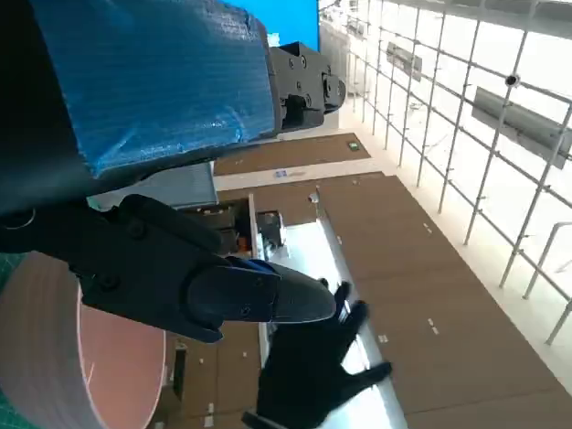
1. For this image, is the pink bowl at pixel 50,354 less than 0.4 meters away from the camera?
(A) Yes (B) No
(A)
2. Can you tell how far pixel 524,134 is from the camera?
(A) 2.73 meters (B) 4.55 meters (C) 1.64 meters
(A)
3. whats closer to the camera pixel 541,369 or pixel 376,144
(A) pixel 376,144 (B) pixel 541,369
(B)
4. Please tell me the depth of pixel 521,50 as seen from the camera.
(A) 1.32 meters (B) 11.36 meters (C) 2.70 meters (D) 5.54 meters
(C)
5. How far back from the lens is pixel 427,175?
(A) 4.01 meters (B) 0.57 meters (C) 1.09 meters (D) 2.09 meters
(A)
